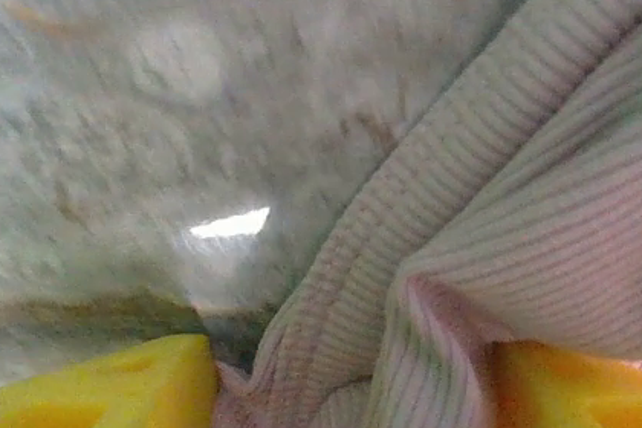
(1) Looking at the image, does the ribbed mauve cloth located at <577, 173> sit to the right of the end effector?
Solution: Yep.
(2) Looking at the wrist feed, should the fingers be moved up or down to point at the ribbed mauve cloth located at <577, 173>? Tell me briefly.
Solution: Up, in the camera frame.
